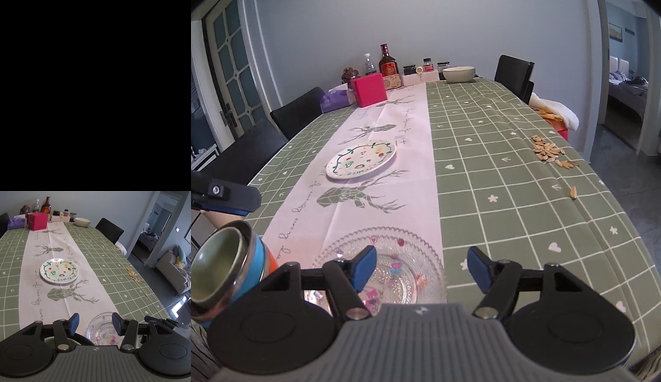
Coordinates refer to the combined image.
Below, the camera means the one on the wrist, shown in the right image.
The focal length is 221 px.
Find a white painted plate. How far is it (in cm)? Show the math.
Position in the image: (362, 160)
Edges: (325, 171), (396, 148)
Size in pixels = sqrt((396 - 325)^2 + (171 - 148)^2) = 75 px
Physical size ≈ 14.7 cm
Distance = focal length * physical size / size in pixels = 221 * 14.7 / 75 = 43.3 cm
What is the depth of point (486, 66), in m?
1.015
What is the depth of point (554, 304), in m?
0.053
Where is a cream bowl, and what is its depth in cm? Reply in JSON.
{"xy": [459, 74], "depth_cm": 82.4}
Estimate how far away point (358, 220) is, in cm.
29.4
